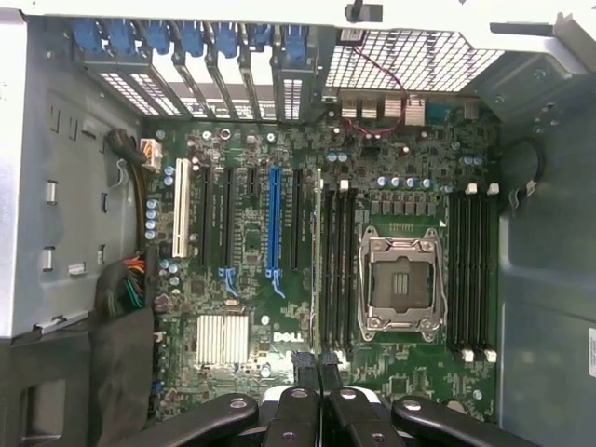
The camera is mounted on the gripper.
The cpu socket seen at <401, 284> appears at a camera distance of 0.33m.
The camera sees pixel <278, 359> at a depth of 0.33m.
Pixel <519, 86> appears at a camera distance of 0.25m.
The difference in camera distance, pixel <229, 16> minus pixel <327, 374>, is 0.07m.
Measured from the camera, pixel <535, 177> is 0.29m away.
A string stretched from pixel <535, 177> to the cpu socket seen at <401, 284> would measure 0.14m.
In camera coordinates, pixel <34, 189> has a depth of 0.20m.
